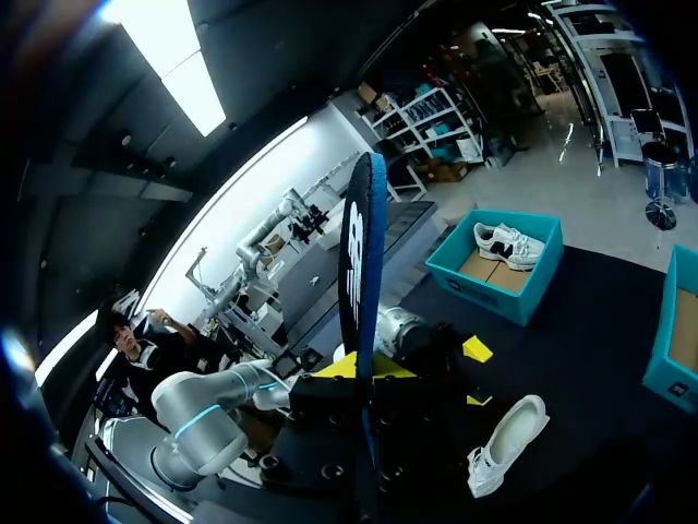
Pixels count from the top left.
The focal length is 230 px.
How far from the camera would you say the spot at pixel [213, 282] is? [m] That's 3.98 meters.
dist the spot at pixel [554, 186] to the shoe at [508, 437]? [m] Looks like 2.53 meters.
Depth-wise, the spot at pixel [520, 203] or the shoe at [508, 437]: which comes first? It's the shoe at [508, 437].
